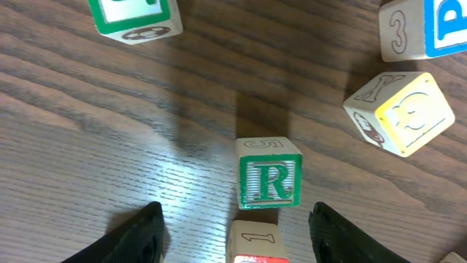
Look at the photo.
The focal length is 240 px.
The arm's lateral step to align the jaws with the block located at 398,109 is 7.5 centimeters right.
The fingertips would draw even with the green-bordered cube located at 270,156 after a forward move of 2.2 centimeters.
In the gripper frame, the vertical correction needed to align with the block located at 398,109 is 3.4 centimeters up.
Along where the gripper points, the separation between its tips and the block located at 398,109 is 3.0 centimeters.
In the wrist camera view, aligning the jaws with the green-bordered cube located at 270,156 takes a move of 1.7 centimeters right and 1.4 centimeters up.
